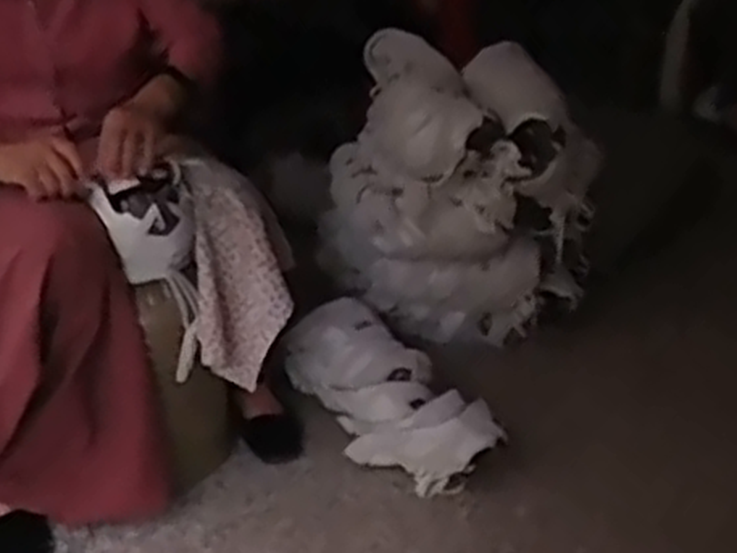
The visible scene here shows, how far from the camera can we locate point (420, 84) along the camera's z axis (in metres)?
1.740

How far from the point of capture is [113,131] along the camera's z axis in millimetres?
1319

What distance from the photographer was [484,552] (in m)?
1.355

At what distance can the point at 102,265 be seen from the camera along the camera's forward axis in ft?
4.232

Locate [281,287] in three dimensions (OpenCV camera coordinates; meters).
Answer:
(-0.117, 0.015, 1.358)

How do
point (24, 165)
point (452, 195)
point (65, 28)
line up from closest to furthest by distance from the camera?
point (24, 165) → point (65, 28) → point (452, 195)

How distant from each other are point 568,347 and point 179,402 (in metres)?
0.768

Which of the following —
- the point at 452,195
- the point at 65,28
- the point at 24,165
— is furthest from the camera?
the point at 452,195

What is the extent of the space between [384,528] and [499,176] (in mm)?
642

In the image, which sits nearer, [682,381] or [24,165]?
[24,165]

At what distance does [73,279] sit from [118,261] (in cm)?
7.6

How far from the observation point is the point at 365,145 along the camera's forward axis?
1.789 m

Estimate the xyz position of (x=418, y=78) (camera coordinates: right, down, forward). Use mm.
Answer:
(88, -345, 1758)

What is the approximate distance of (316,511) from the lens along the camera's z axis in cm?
139.1

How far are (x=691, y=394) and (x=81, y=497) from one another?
1.046 metres

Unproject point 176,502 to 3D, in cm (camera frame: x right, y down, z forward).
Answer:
(-26.5, 31.2, 139.4)

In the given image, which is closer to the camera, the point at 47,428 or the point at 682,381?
the point at 47,428

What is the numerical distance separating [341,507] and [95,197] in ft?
1.750

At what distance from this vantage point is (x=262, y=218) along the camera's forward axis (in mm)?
1382

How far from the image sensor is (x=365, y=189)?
5.755ft

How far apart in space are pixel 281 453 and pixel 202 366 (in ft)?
0.828

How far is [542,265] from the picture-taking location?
5.961 ft
